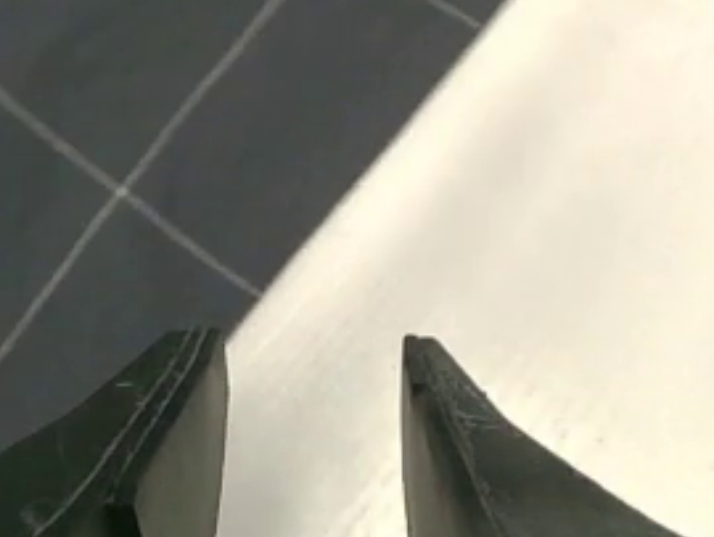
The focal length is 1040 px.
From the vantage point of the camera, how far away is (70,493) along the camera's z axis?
0.281 ft

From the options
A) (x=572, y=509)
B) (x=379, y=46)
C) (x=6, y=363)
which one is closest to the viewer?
(x=572, y=509)

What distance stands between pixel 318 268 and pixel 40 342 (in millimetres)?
67

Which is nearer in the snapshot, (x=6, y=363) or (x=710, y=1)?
(x=6, y=363)

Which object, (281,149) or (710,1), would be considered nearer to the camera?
(281,149)

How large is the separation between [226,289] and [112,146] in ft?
0.142

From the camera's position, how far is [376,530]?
9.64 inches

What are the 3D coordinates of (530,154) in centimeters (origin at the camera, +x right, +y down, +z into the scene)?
(4.3, -2.9, 26.1)

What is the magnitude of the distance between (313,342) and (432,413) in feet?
0.464

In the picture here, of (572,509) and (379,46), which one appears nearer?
(572,509)

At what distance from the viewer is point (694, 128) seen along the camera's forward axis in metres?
0.269

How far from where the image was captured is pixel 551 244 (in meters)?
0.260

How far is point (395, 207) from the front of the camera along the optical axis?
0.254m

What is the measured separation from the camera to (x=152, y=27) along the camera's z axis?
0.249 meters

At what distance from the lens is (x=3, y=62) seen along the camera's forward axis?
0.242 metres

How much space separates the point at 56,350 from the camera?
0.237 m

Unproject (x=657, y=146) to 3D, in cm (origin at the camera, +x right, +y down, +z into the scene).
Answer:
(7.7, -3.1, 26.7)

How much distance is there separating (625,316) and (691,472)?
0.042 metres

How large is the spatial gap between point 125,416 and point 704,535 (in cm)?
19.4

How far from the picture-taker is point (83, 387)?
0.777ft

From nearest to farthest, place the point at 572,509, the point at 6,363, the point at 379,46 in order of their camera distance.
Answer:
the point at 572,509 → the point at 6,363 → the point at 379,46

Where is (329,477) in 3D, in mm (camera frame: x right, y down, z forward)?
(-7, 49, 244)
